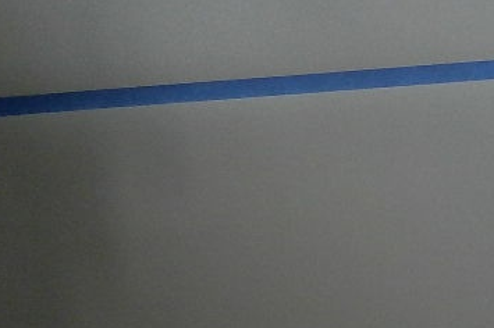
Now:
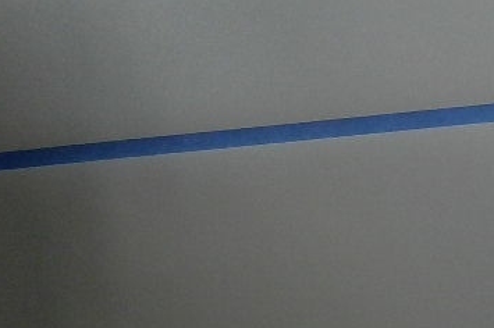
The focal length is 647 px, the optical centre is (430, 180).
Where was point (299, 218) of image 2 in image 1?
[315, 174]
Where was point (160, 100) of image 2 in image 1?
[171, 46]
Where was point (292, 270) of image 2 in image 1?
[306, 228]
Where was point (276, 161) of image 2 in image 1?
[291, 114]
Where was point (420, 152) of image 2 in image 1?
[443, 107]
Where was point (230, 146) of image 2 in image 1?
[243, 96]
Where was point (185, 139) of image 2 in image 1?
[196, 88]
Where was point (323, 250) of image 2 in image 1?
[339, 208]
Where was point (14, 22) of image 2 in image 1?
out of view
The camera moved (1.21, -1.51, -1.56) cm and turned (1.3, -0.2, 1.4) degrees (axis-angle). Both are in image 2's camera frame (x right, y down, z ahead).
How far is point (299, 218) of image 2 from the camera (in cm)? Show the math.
Match in image 1: (315, 174)
Lens distortion: small
Corrected for the turn = (315, 174) rotated by (-1.3, 0.2, -1.4) degrees = (317, 191)
Parallax in y = 191 - 218 = -27 px
Pixels from centre = 191 - 180 = 11 px
Depth = (focal length * move down - pixels from centre * move ahead) / parallax = (647 * (-1.51) - 11 * (-1.56)) / (-27) = (-976.97 - (-17.16)) / (-27) = -959.81 / (-27) = 35.5 cm
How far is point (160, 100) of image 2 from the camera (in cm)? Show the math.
Match in image 1: (171, 46)
Lens distortion: small
Corrected for the turn = (171, 46) rotated by (-1.3, 0.2, -1.4) degrees = (172, 68)
Parallax in y = 68 - 100 = -32 px
Pixels from centre = 68 - 180 = -112 px
Depth = (focal length * move down - pixels from centre * move ahead) / parallax = (647 * (-1.51) - (-112) * (-1.56)) / (-32) = (-976.97 - 174.72) / (-32) = -1151.69 / (-32) = 36.0 cm
